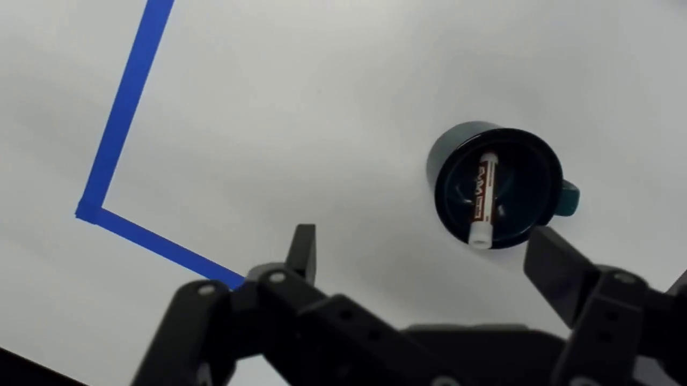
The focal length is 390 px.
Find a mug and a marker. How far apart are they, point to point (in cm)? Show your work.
Mug: pixel (535, 196), depth ≈ 35.3 cm
Marker: pixel (483, 219), depth ≈ 35.5 cm
Gap in the image plane ≈ 5.0 cm
Depth gap = 35.5 - 35.3 = 0.2 cm
Distance = sqrt(gap in the image plane^2 + depth gap^2) = sqrt(5.0^2 + 0.2^2) = 5.0 cm
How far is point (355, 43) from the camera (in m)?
0.380
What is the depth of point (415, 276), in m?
0.449
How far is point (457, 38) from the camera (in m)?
0.372
